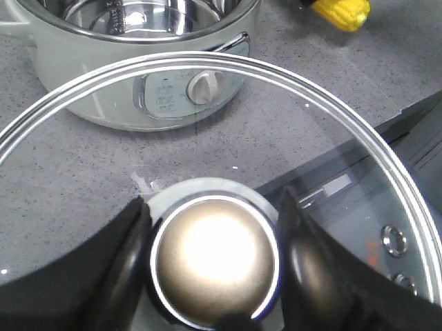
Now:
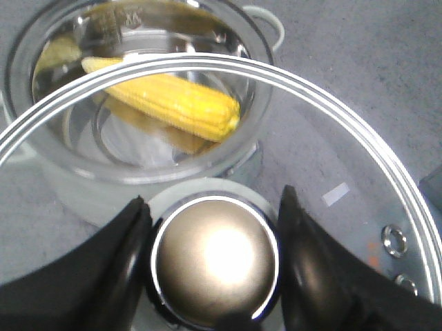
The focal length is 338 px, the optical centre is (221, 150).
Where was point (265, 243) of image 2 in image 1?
moved
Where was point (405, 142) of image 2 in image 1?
[389, 78]
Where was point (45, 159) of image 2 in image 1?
[41, 23]
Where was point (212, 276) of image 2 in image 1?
moved
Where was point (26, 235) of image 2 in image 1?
hidden
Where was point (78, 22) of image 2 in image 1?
out of view
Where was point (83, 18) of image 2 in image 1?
out of view
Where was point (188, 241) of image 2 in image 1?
moved
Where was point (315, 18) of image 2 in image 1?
out of view
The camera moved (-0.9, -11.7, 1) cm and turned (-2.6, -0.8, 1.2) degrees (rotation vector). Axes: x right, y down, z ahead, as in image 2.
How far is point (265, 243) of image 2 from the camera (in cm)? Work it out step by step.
In image 1: it moved, so can't triangulate
Depth ≈ 10.7 cm
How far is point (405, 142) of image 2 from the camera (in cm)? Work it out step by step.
In image 1: (389, 78)
Lens distortion: small
Without the rotation = (389, 78) rotated by (2.6, 0.8, -1.2) degrees = (395, 58)
Parallax in y = 58 - 142 = -84 px
Pixels from centre = 58 - 150 = -92 px
Depth = (focal length × move down - pixels from centre × move ahead) / parallax = (338 × (-11.7) - (-92) × 1) / (-84) = (-3954.6 - (-92)) / (-84) = -3862.6 / (-84) = 46.0 cm
